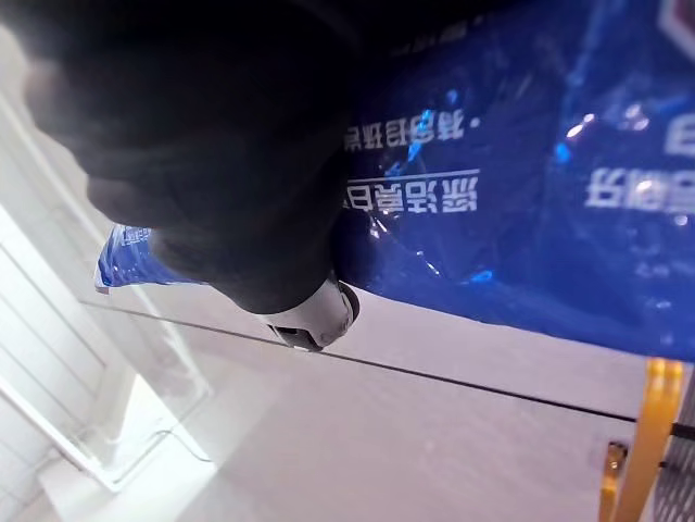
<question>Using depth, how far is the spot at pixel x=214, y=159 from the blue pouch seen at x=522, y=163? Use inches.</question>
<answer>~1.9 in</answer>
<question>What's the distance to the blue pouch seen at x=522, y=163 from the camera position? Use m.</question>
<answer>~0.051 m</answer>
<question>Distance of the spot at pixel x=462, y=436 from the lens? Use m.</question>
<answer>~0.451 m</answer>
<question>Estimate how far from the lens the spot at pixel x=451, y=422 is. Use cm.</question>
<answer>~44.6 cm</answer>
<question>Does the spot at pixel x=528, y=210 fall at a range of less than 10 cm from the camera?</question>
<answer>Yep</answer>
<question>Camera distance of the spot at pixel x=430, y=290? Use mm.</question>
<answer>~74 mm</answer>
